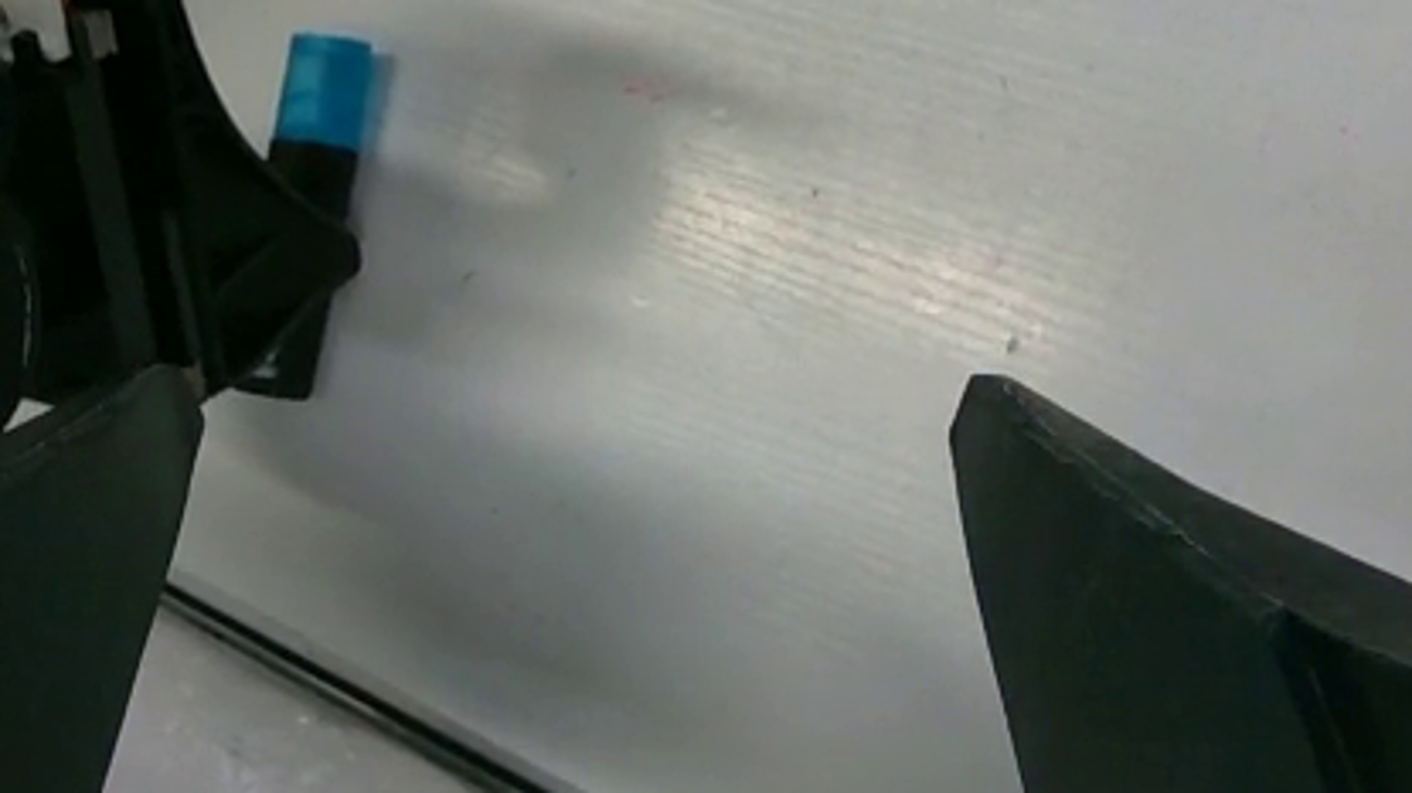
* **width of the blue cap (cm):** 2.4
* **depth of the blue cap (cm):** 38.3
